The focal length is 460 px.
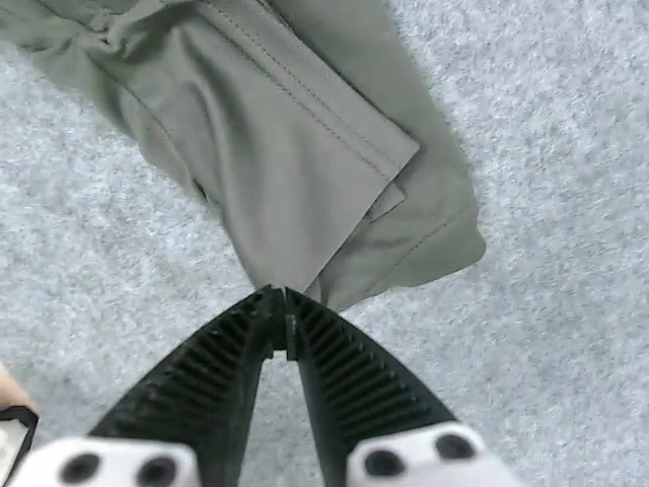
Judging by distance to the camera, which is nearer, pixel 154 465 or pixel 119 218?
pixel 154 465

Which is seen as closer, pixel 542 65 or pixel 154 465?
pixel 154 465

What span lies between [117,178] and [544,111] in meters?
0.191

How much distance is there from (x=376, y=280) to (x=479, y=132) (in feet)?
0.277

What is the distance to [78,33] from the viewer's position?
18.1 cm

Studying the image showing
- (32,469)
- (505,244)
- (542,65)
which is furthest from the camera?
(505,244)

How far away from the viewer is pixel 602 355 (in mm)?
259

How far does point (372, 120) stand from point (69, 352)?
19.4 cm

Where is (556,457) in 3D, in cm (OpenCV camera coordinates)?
(15.1, 13.9, 29.2)

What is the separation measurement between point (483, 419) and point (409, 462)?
9.00 inches

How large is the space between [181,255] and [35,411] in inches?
5.09

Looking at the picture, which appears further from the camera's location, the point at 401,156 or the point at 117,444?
the point at 401,156

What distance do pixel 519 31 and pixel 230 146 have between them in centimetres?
12.9

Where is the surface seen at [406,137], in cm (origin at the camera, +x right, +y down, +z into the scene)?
(3.9, -4.4, 20.3)

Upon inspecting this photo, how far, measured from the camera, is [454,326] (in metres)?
0.245

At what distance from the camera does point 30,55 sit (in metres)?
0.183

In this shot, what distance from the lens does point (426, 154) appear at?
8.16 inches

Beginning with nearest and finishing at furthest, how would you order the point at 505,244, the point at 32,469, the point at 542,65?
the point at 32,469 < the point at 542,65 < the point at 505,244

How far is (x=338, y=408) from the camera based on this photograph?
0.090 metres

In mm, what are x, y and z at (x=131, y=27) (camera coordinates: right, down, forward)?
(-73, -82, 180)

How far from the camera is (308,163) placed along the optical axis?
0.206 meters

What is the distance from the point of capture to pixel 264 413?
26.5 centimetres

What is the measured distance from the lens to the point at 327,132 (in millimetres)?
201
